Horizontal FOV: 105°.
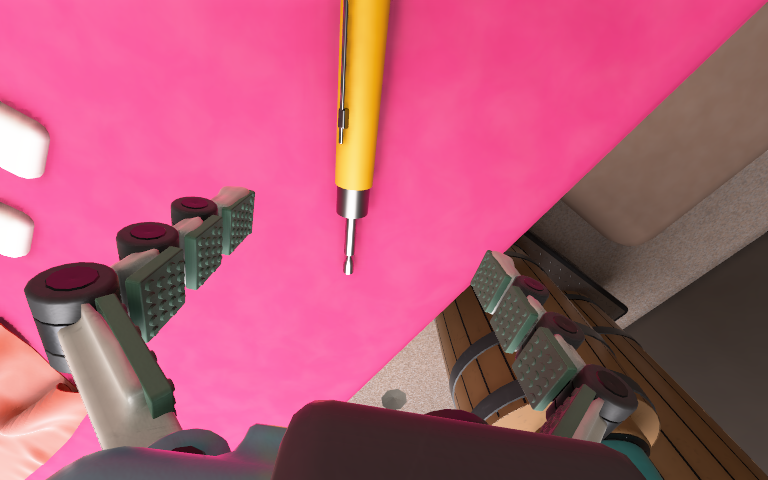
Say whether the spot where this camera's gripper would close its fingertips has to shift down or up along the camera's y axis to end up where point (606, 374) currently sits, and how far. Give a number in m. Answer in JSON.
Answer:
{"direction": "down", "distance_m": 0.040}

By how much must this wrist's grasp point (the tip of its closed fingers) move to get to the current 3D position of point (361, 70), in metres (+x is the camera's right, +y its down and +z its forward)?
(-0.011, -0.127, 0.072)

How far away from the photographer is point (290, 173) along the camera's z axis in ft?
0.946

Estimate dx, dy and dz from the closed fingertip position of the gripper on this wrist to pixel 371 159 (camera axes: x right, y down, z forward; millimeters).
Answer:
(-5, -72, 113)

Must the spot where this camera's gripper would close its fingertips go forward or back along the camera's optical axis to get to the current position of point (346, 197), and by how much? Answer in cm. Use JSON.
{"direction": "forward", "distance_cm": 12.6}

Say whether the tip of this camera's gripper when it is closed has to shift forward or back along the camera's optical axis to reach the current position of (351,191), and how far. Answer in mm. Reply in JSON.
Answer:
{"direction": "forward", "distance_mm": 122}

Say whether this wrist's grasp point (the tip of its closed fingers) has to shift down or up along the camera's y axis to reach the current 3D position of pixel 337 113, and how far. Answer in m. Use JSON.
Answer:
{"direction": "up", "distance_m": 0.106}

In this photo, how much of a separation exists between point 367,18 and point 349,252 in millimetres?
203

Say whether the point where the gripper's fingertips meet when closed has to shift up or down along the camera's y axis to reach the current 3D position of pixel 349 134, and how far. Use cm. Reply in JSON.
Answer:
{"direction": "up", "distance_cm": 8.8}

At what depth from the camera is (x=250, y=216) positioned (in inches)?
5.38

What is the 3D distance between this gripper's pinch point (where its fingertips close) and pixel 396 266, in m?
0.196

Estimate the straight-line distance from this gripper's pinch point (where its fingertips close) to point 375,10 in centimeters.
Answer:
16.8

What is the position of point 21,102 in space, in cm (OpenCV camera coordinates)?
(-31.3, -11.9, 25.5)

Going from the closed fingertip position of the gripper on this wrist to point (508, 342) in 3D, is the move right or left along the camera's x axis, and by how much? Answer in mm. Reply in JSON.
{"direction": "right", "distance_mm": 56}

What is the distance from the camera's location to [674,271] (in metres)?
1.292

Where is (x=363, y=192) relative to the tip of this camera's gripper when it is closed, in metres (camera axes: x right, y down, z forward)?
(-0.013, -0.045, 0.126)

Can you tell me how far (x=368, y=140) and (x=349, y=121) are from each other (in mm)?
22

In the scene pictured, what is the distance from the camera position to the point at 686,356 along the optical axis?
1.210 metres

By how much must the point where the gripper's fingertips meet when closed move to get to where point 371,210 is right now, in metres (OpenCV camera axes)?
(-0.007, -0.031, 0.159)

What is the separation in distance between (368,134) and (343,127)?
0.86 inches
